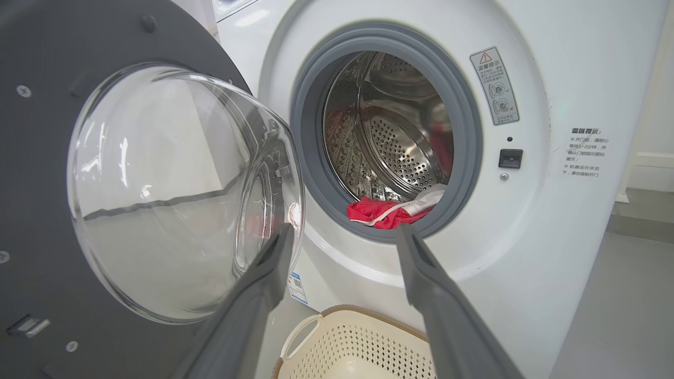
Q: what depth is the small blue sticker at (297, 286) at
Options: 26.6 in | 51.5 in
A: 26.6 in
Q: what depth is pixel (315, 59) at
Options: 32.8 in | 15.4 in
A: 15.4 in
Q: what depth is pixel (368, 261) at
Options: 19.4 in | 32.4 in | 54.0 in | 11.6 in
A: 19.4 in
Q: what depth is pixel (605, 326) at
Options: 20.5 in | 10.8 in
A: 20.5 in
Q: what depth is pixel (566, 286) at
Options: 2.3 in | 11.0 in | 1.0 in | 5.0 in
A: 11.0 in
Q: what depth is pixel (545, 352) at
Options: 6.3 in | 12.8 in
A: 12.8 in
